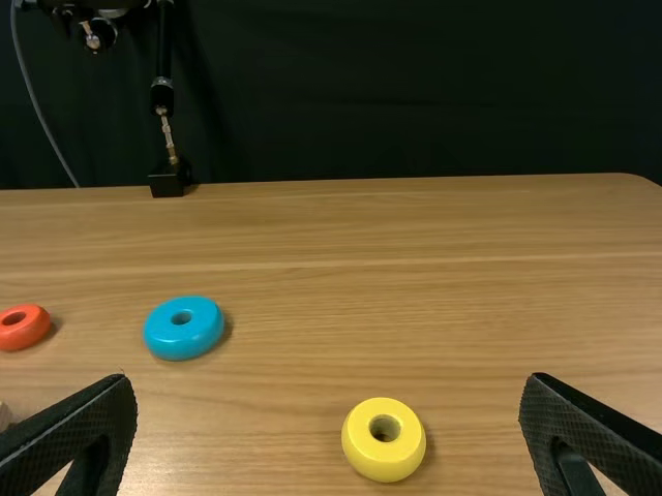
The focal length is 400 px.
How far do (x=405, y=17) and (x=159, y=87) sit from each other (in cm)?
37.2

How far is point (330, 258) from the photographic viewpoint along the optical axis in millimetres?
428

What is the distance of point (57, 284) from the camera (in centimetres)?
40.4

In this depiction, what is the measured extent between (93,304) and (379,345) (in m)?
0.27

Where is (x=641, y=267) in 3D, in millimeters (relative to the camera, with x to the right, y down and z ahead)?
(318, 17, 398)

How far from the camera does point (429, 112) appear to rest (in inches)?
25.67

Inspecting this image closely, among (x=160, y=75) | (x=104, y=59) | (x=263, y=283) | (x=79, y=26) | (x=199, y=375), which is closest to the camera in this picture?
(x=199, y=375)

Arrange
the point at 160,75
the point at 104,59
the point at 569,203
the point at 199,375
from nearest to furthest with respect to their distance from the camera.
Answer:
the point at 199,375, the point at 569,203, the point at 160,75, the point at 104,59

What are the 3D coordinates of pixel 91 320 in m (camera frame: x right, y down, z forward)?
(-0.207, 0.063, 0.354)

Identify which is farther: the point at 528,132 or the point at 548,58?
the point at 528,132

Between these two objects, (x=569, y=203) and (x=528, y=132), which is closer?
(x=569, y=203)

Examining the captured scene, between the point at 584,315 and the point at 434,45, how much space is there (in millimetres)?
455

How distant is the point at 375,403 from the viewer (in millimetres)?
249

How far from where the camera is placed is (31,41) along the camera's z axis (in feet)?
2.06

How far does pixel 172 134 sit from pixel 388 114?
341mm

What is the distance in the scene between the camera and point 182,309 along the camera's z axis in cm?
33.3

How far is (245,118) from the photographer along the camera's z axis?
68.1 centimetres

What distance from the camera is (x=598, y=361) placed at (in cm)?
29.8

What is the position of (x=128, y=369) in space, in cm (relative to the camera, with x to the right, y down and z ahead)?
(-15.0, 9.2, 30.5)

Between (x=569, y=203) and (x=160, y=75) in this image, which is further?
(x=160, y=75)

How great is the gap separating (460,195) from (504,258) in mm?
160

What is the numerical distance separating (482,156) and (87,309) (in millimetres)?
619

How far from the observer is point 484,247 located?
437 mm
